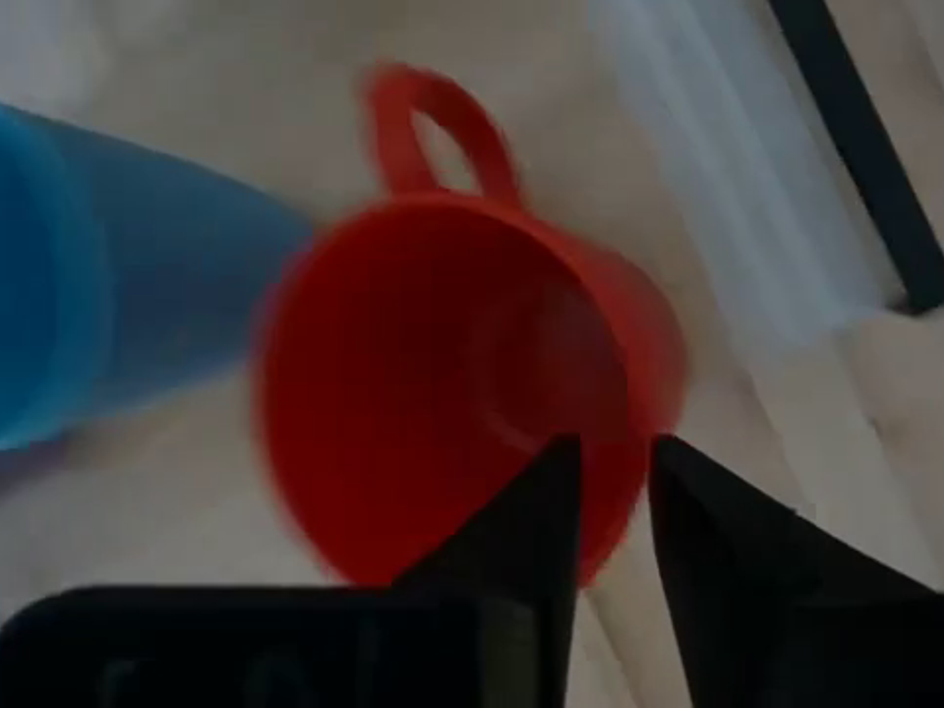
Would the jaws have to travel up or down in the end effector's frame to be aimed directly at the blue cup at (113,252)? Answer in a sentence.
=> In the tool frame, the vertical direction toward the blue cup at (113,252) is up.
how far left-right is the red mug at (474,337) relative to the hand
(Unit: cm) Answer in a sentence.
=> Taken left-right from the claw, the red mug at (474,337) is located 3.7 cm to the left.
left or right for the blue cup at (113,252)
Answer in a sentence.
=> The blue cup at (113,252) is positioned to the gripper's left.
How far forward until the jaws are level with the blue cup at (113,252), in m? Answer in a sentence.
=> The blue cup at (113,252) lies ahead of the gripper tips, along the gripper axis, by 0.037 m.
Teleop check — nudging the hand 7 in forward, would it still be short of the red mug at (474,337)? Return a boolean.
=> False
